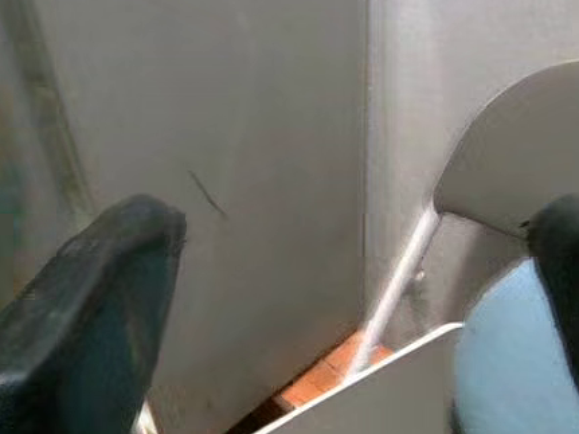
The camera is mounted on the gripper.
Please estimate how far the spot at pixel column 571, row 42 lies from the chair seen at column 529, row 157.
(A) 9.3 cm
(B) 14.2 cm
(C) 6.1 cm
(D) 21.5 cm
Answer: (B)
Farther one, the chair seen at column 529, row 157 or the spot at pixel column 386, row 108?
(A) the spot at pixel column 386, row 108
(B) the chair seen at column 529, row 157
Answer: (A)
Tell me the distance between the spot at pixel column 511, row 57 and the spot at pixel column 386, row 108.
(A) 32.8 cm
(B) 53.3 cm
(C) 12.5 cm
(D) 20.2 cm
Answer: (D)
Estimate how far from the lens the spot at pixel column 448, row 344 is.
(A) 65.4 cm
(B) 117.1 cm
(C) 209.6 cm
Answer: (A)
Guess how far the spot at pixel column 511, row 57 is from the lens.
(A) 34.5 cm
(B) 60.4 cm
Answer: (B)
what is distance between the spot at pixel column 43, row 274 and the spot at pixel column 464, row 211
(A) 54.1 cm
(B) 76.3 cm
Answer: (A)
